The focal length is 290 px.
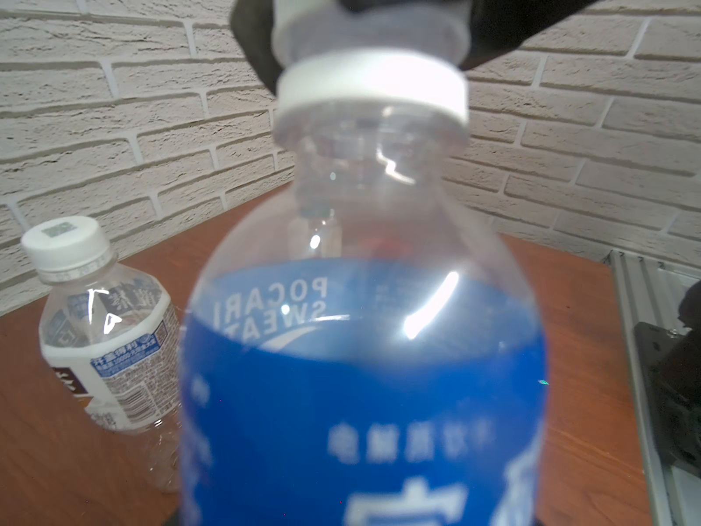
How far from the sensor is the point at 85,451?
267mm

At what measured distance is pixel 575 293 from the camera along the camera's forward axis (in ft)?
1.549

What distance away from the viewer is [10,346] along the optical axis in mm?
357

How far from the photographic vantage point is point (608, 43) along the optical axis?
45.9 cm

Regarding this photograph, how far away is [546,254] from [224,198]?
68.2 centimetres

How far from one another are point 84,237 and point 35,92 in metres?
0.421

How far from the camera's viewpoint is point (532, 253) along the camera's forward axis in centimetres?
55.6

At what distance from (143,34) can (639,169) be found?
2.727 feet

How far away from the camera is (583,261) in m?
0.544

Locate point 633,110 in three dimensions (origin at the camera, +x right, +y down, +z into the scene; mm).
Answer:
(450, -227, 474)

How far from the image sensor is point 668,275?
0.514 m

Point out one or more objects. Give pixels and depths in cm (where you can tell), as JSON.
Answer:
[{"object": "blue bottle", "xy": [365, 364]}, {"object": "white bottle", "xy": [104, 336], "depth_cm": 15.2}]

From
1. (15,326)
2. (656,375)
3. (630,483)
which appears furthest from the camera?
(15,326)

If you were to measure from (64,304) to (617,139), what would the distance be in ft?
2.356

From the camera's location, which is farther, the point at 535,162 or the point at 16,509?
the point at 535,162

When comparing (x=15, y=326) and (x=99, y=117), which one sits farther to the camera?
(x=99, y=117)

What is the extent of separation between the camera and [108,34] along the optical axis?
435mm

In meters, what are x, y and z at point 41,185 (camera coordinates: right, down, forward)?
(-0.435, -0.102, 0.419)
